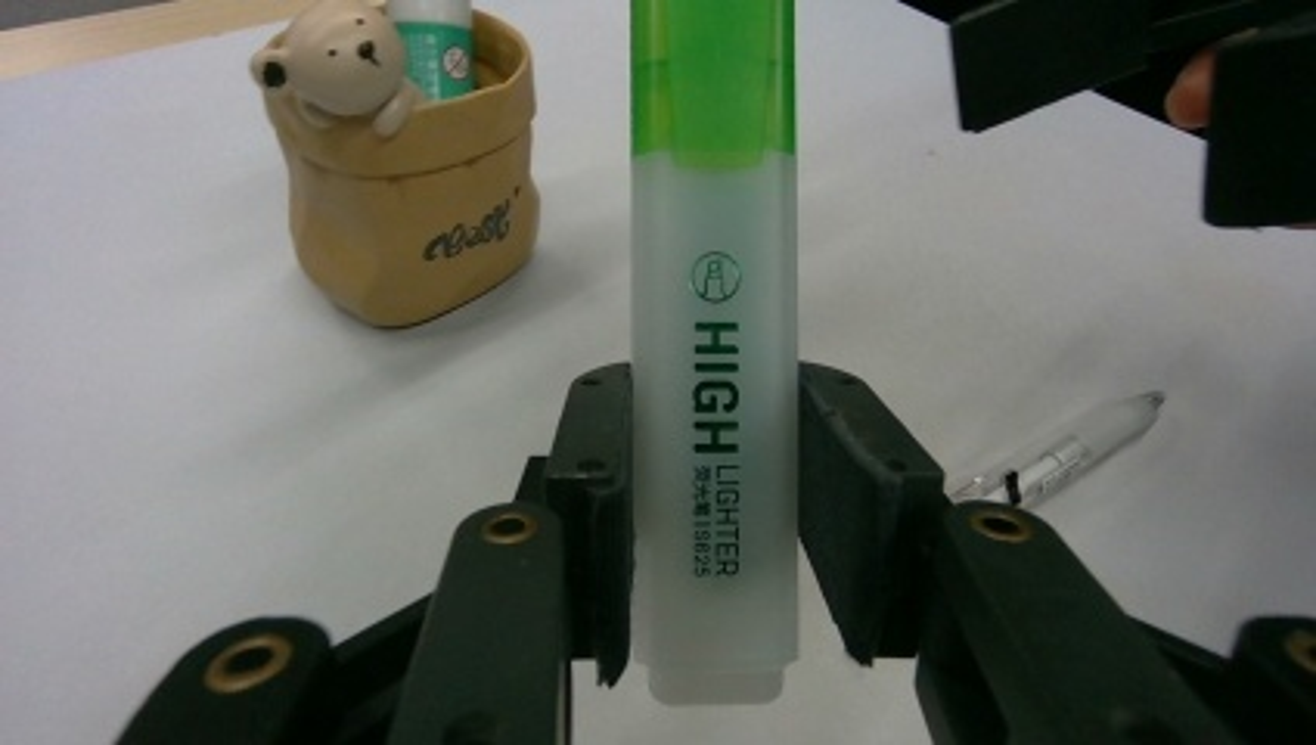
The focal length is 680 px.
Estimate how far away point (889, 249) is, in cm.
29.2
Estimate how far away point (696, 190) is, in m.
0.08
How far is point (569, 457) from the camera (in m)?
0.07
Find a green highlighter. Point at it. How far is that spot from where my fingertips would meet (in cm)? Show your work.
Where the fingertips would meet: at (714, 417), depth ≈ 11.4 cm
Green highlighter: at (715, 311), depth ≈ 8.2 cm
Ahead = object depth - fingertip depth = 8.2 - 11.4 = -3.2 cm
Right of the fingertips ≈ -0.3 cm
Down from the fingertips ≈ -1.5 cm
Total distance = sqrt(ahead^2 + right^2 + down^2) = sqrt((-3.2)^2 + (-0.3)^2 + (-1.5)^2) = 3.5 cm
